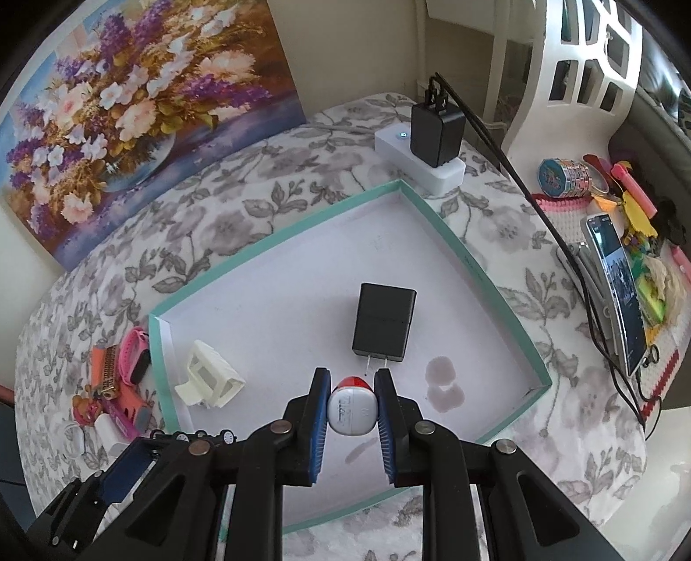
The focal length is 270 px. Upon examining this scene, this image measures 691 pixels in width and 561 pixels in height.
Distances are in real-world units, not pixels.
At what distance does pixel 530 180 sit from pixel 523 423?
1.009 ft

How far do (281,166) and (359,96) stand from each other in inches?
10.39

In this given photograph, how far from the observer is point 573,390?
16.2 centimetres

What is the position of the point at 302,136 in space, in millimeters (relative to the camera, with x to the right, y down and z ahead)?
(-67, -224, 370)

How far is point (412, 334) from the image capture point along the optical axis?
0.209 meters

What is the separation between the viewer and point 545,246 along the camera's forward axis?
233 mm

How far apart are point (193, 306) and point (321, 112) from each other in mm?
375

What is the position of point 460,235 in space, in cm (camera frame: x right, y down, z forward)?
(11.5, -4.7, 25.1)

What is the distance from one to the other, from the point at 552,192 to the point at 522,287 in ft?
0.599

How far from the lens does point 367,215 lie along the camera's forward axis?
10.56 inches

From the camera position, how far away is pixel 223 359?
0.212 meters

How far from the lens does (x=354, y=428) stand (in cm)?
9.0

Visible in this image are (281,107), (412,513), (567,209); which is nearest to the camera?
(412,513)

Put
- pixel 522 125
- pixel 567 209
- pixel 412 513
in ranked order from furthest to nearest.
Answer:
1. pixel 567 209
2. pixel 522 125
3. pixel 412 513

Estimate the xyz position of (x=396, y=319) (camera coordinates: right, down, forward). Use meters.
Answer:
(0.036, 0.028, 0.186)

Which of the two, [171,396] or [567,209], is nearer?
[171,396]

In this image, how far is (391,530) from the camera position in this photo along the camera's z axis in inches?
5.40

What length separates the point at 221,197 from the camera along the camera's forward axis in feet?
1.079

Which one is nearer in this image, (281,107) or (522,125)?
(522,125)

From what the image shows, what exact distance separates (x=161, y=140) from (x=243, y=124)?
137 mm

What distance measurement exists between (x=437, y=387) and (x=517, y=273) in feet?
0.452

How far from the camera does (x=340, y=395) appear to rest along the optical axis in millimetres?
93

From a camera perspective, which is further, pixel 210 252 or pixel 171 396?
pixel 210 252
